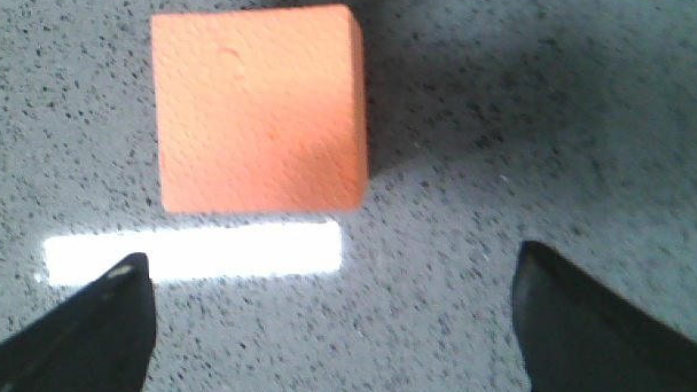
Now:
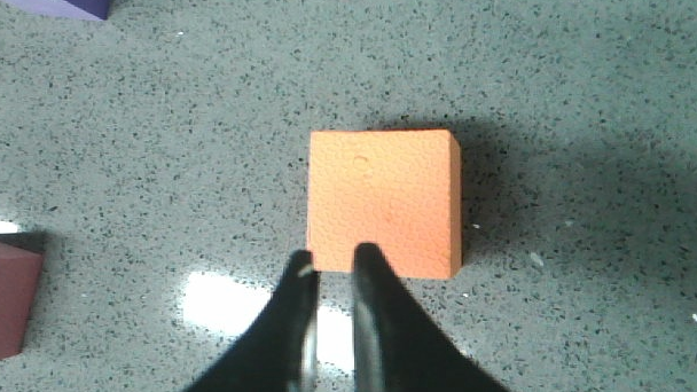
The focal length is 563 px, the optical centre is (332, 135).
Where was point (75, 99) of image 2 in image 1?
out of view
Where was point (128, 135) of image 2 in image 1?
out of view
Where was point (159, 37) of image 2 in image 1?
out of view
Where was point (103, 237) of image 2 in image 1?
out of view
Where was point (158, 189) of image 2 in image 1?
out of view
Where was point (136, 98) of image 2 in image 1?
out of view
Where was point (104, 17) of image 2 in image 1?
out of view
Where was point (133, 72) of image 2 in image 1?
out of view
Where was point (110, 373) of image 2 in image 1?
out of view
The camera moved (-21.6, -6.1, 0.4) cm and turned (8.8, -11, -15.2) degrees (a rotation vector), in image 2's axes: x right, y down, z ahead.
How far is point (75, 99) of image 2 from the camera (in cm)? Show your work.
In image 1: out of view, so can't triangulate
Estimated depth ≈ 35.3 cm
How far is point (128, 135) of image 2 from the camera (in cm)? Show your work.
In image 1: out of view, so can't triangulate
Estimated depth ≈ 33.9 cm
